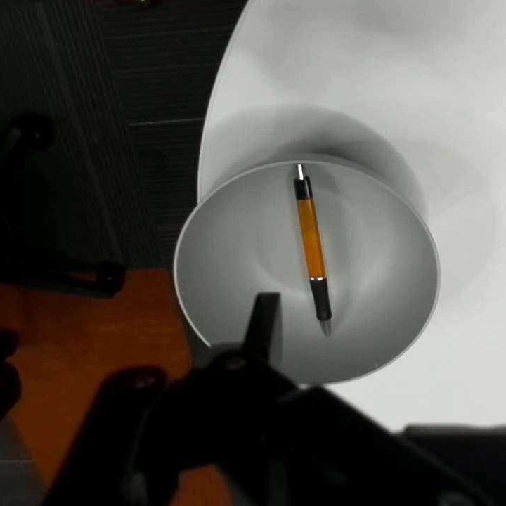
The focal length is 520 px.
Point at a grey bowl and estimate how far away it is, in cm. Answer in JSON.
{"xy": [237, 257], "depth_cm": 37.7}
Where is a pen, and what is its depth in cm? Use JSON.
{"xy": [300, 183], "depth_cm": 34.1}
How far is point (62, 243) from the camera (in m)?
1.248
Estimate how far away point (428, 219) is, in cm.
38.1
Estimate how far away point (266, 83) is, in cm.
33.7
